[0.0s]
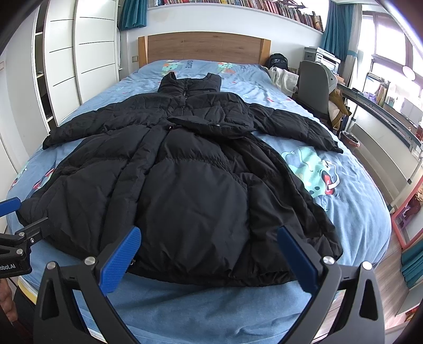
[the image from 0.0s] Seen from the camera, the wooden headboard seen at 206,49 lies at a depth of 1379 mm.
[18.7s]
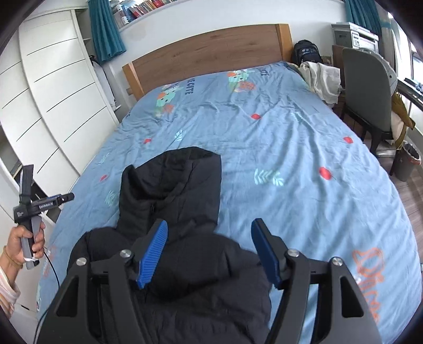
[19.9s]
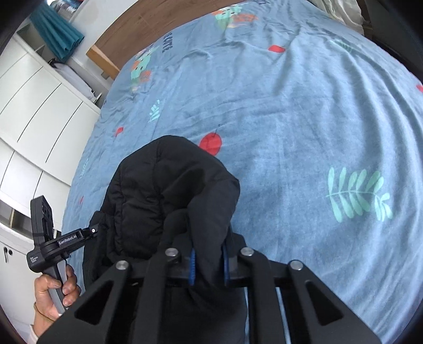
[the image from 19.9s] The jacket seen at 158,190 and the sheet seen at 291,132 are 168 mm apart.
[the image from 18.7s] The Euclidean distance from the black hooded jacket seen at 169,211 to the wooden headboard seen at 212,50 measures 1322 mm.
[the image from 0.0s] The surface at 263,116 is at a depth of 459 mm.
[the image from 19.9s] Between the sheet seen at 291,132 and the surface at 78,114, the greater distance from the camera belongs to the surface at 78,114.
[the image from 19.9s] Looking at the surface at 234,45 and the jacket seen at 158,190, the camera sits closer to the jacket seen at 158,190.
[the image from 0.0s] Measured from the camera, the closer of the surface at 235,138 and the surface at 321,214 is the surface at 321,214.
